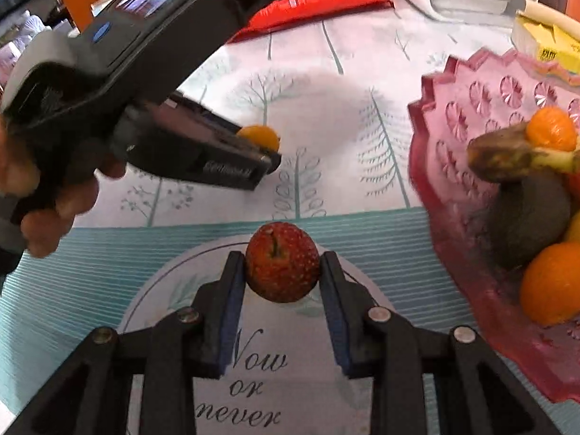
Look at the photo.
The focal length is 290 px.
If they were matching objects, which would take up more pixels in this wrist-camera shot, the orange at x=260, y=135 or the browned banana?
The browned banana

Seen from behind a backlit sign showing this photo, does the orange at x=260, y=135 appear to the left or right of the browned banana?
Right

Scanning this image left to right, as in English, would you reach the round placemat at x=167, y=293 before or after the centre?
Before

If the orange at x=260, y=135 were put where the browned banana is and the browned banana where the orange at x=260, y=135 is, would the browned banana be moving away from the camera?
Yes

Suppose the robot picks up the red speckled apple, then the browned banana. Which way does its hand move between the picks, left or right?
Right

